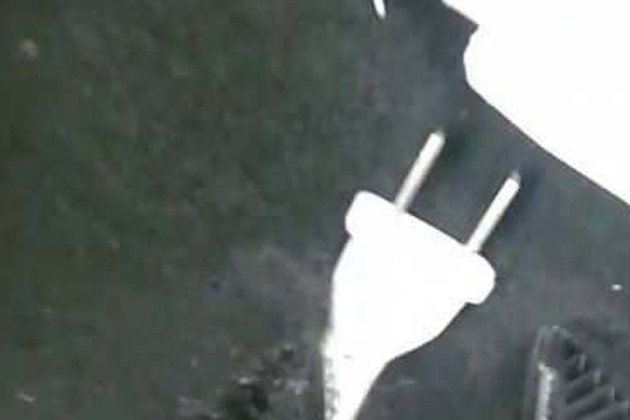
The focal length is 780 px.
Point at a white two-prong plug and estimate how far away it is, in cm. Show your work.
Pixel: (404, 278)
Endpoints: (337, 266), (476, 303)
Span in pixels = √((476 − 337)² + (303 − 266)²) = 144 px
Real span ≈ 2.4 cm
Distance = focal length × real span / span in pixels = 780 × 2.4 / 144 = 13.0 cm
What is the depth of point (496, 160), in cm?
12.4
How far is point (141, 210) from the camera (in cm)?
12.9
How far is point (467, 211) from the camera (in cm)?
12.7
